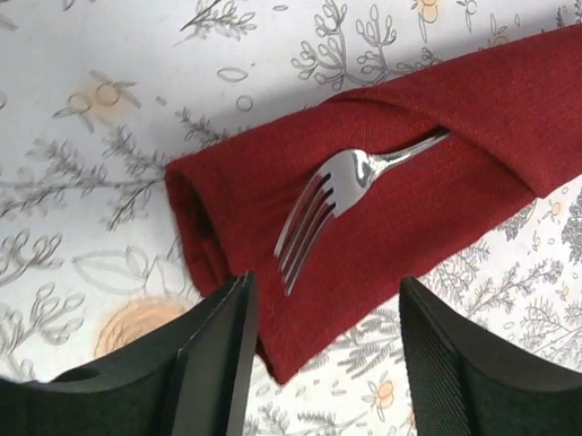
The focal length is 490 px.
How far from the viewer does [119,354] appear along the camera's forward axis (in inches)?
3.52

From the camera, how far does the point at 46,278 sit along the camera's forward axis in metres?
0.166

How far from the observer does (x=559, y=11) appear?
0.854 ft

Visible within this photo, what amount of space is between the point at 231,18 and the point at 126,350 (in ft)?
0.413

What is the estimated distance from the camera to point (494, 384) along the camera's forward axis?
0.061 meters

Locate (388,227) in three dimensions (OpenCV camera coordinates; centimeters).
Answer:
(4.3, 0.4, 21.0)

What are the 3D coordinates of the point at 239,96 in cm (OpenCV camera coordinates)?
(-1.9, -4.5, 18.2)

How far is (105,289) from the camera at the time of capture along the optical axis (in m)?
0.176

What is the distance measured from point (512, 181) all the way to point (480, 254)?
0.056 meters

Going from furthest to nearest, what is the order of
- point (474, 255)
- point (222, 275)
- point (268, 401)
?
point (474, 255), point (268, 401), point (222, 275)

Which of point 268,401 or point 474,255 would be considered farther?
point 474,255

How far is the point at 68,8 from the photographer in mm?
150

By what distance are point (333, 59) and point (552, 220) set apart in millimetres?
199

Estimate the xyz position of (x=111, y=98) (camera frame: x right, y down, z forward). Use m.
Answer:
(-0.057, -0.038, 0.161)

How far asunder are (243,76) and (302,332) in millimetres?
99

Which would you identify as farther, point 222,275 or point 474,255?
point 474,255

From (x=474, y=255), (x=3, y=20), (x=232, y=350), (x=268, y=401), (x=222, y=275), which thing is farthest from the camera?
(x=474, y=255)

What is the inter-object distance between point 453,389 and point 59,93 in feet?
0.462

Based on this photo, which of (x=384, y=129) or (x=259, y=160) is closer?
(x=259, y=160)

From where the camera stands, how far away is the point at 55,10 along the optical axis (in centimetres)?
14.9

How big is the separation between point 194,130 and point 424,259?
0.115 metres

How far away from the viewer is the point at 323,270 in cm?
19.3

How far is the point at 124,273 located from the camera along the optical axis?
0.178 meters
